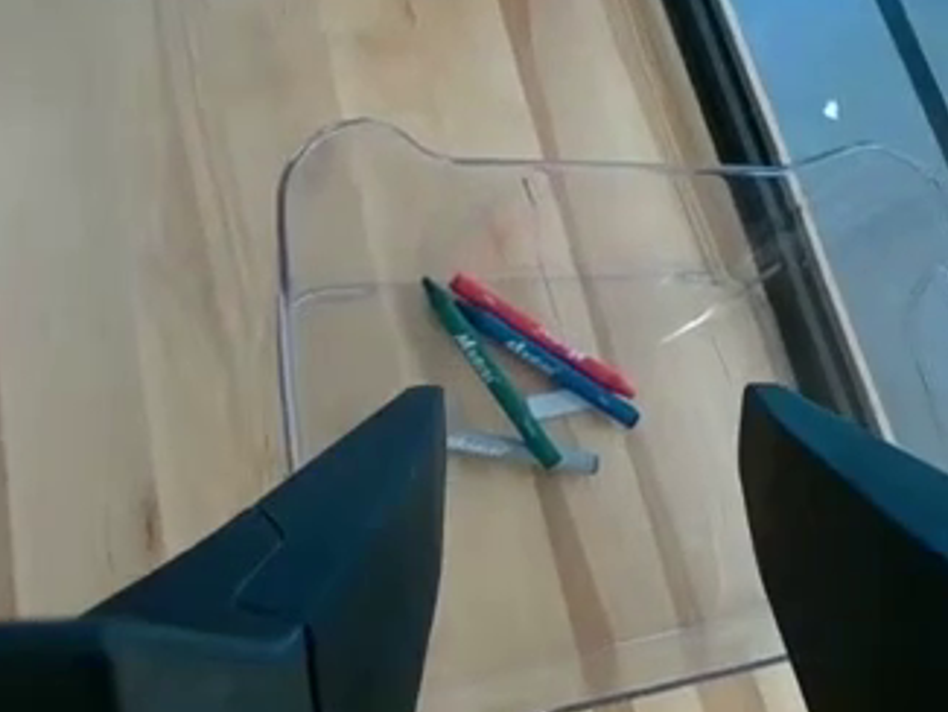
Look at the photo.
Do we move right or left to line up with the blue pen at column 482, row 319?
left

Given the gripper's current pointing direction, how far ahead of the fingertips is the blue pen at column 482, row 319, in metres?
about 0.255 metres

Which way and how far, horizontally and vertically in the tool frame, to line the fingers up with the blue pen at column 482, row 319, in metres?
left by 0.025 metres, down by 0.100 metres

